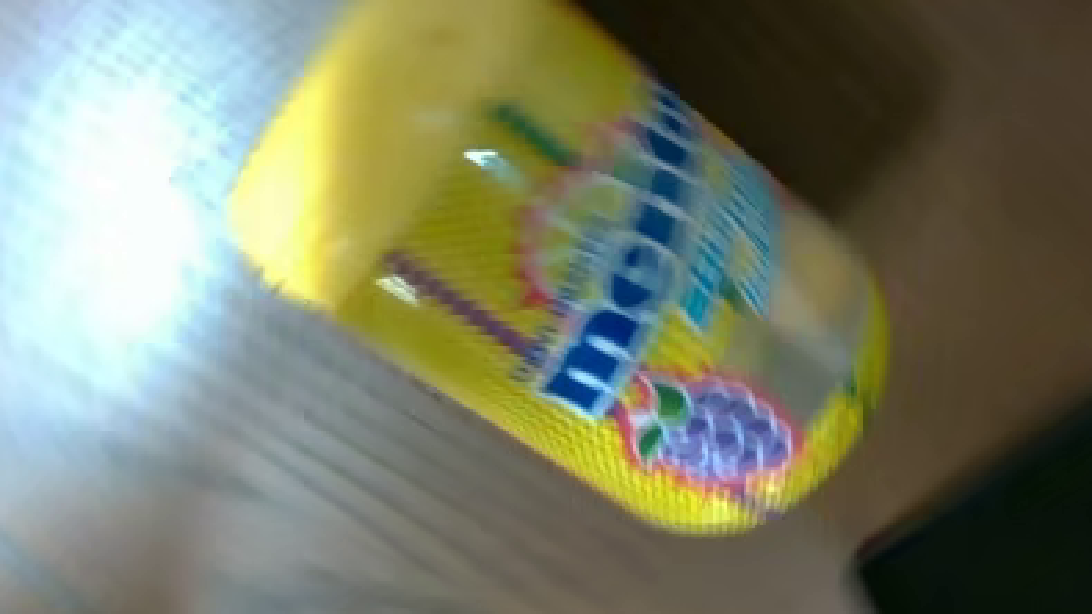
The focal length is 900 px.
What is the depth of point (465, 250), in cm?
11.1
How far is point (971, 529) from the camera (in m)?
0.20
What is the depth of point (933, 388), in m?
0.19
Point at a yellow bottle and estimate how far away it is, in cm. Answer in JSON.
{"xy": [496, 203], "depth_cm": 10.9}
